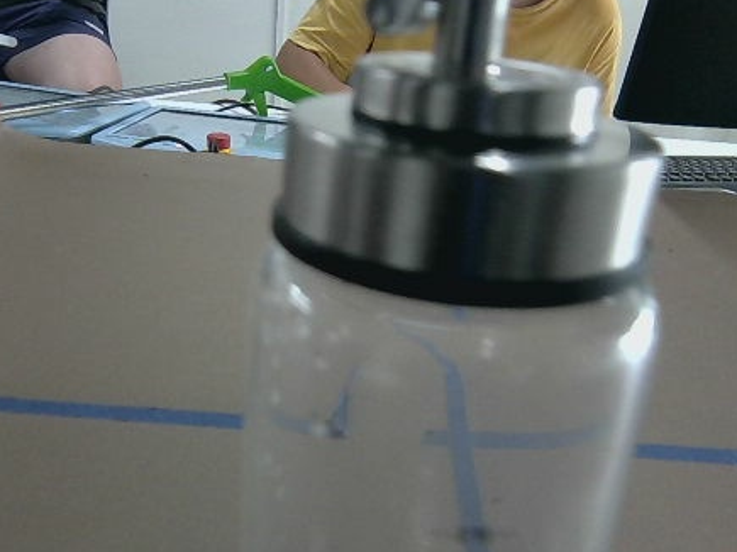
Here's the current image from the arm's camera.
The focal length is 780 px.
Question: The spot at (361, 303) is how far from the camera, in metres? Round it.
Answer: 0.12m or so.

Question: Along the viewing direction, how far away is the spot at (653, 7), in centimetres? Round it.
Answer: Approximately 74cm.

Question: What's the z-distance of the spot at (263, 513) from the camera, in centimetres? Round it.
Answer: Depth: 15cm.

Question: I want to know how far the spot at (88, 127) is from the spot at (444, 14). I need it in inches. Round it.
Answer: About 39in apart.

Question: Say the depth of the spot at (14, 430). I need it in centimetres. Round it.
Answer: Approximately 30cm.

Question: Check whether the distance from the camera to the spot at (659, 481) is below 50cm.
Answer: Yes.

